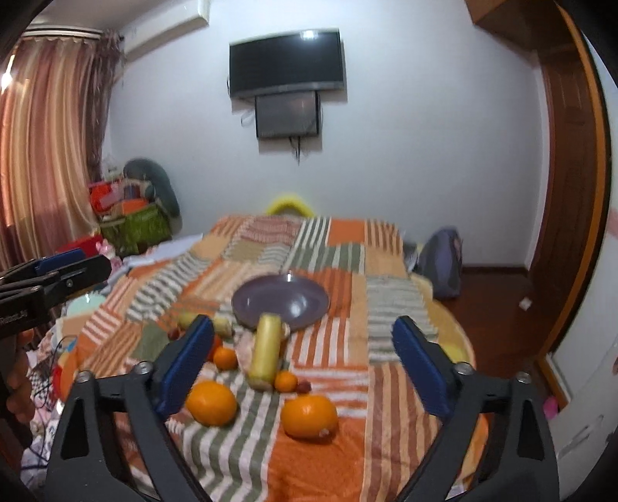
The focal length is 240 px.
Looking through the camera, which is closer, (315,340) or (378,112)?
(315,340)

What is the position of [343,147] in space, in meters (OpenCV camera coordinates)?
(0.262, -0.676, 1.371)

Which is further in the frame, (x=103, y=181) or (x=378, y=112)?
(x=103, y=181)

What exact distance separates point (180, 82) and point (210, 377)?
193.4 centimetres

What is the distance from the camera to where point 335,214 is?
156.8 centimetres

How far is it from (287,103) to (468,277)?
179.8 centimetres

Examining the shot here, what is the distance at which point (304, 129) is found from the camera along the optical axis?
128.6 cm

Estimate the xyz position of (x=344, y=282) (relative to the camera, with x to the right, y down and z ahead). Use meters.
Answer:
(0.100, 0.061, 0.551)

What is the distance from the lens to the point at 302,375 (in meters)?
0.322

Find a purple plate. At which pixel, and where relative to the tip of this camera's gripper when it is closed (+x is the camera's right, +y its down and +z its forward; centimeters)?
(281, 304), offset (-4.2, 6.1, 34.5)

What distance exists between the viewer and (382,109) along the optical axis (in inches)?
48.10

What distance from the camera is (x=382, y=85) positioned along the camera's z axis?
1.149 m

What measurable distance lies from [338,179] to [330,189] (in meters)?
0.085

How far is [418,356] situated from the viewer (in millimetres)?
84

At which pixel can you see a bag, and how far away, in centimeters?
(444,267), 129.3 centimeters

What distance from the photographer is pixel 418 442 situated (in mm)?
197

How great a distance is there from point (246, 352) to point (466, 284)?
1725mm

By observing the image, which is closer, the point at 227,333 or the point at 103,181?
the point at 227,333

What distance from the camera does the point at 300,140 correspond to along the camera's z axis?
1.389m
